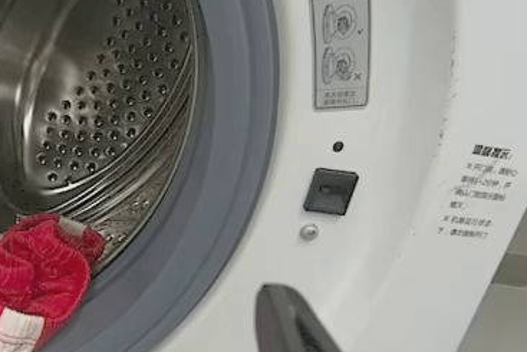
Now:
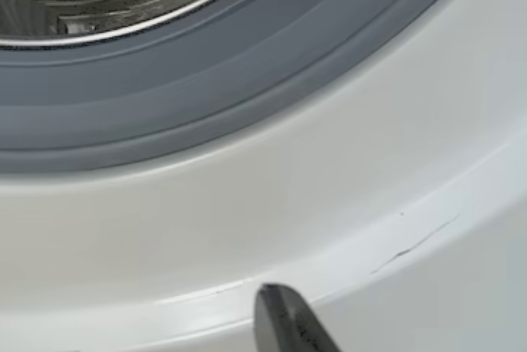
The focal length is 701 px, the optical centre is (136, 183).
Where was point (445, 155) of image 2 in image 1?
out of view
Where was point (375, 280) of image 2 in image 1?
out of view
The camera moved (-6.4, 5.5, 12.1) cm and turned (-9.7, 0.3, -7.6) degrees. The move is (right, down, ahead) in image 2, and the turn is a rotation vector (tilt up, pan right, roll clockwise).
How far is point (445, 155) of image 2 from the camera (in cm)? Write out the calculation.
Same point in image 1: out of view, so can't triangulate
Estimated depth ≈ 23.5 cm
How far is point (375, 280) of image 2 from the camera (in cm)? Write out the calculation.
Same point in image 1: out of view, so can't triangulate
Estimated depth ≈ 24.8 cm
